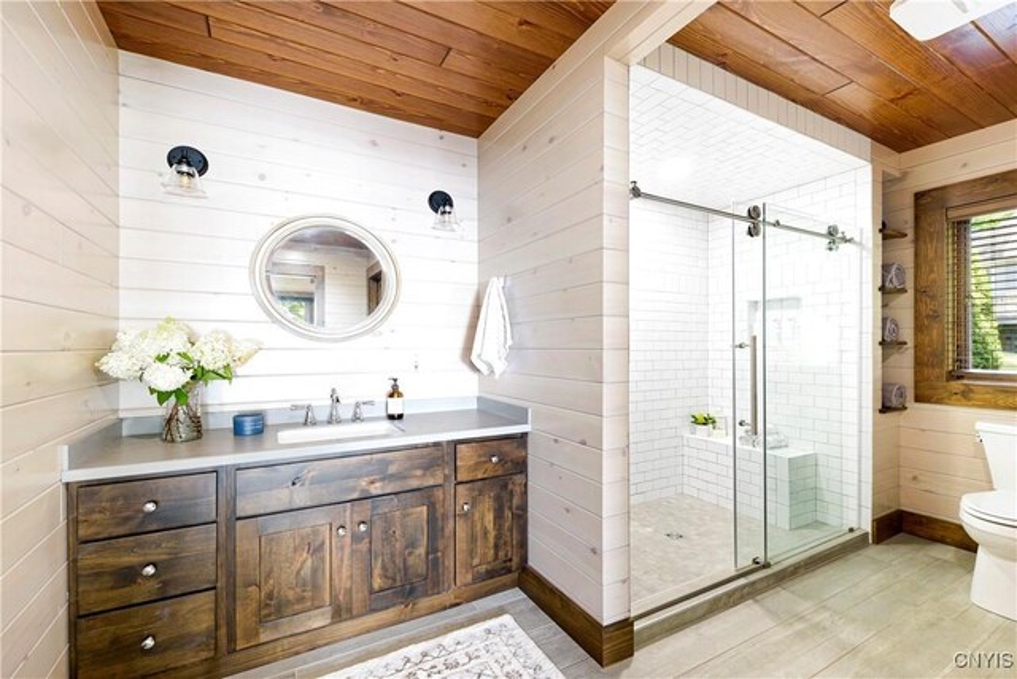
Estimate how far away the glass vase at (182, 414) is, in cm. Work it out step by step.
Endpoints: (193, 385), (192, 441)
True size ≈ 23.4 cm
Size in the image = √((193 - 192)² + (441 - 385)²) = 56 px
Focal length ≈ 430 px
Distance = focal length · true size / size in the image = 430 · 23.4 / 56 = 179.7 cm
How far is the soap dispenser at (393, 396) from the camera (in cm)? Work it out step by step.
Endpoints: (395, 377), (394, 420)
True size ≈ 23.6 cm
Size in the image = √((395 - 394)² + (420 - 377)²) = 43 px
Distance = focal length · true size / size in the image = 430 · 23.6 / 43 = 236.0 cm
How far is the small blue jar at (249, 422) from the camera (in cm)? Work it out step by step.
Endpoints: (232, 423), (265, 423)
True size ≈ 15.0 cm
Size in the image = 265 - 232 = 33 px
Distance = focal length · true size / size in the image = 430 · 15.0 / 33 = 195.5 cm
